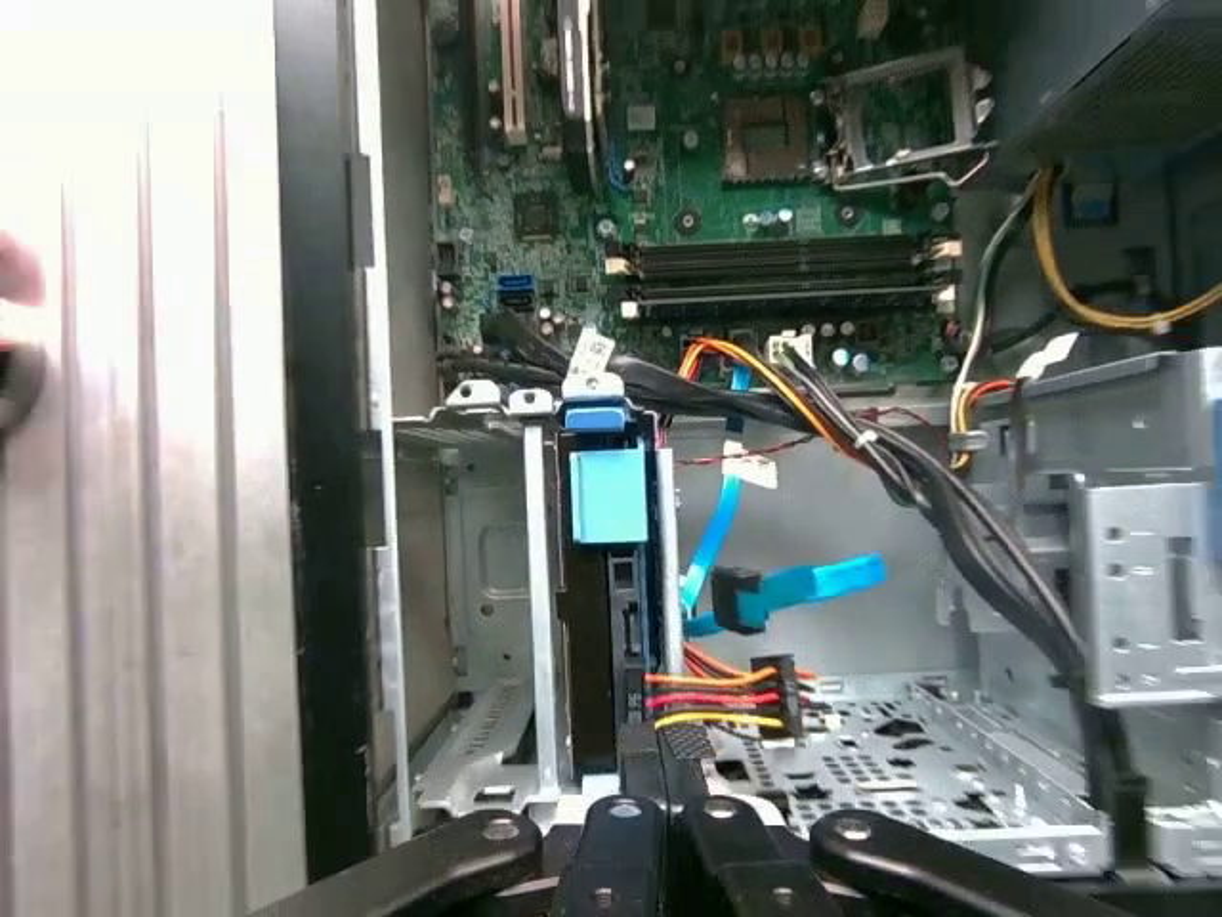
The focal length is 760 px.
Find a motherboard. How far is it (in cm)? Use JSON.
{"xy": [663, 172], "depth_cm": 35.7}
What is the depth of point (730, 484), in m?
0.30
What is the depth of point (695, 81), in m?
0.36
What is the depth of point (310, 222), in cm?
20.1
